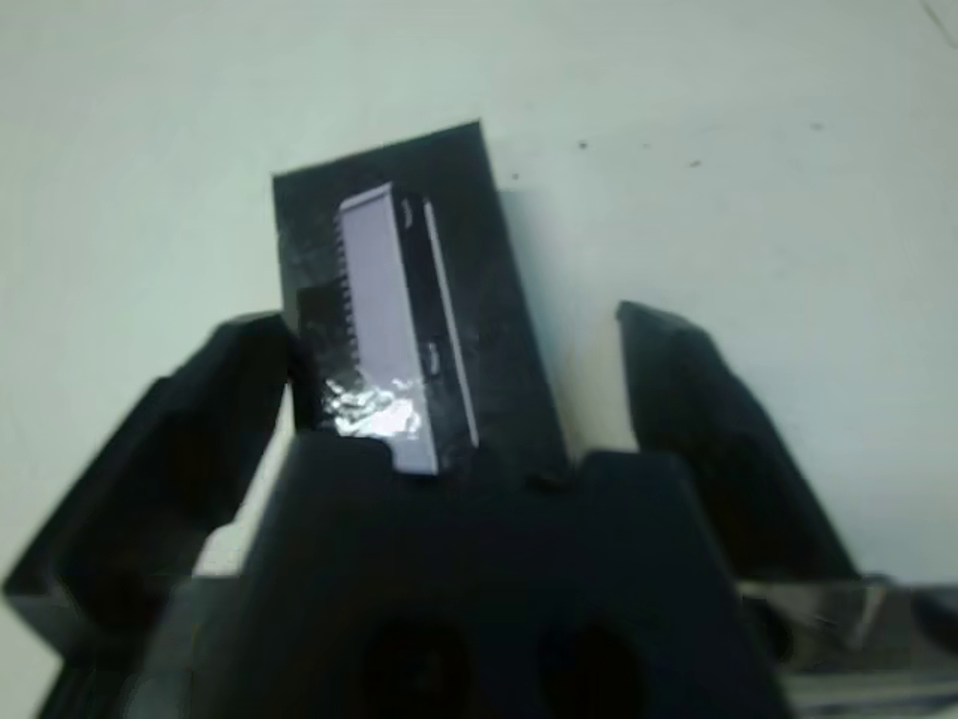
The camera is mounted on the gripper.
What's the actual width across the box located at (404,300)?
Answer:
1.9 inches
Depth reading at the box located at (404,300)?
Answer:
3.8 inches
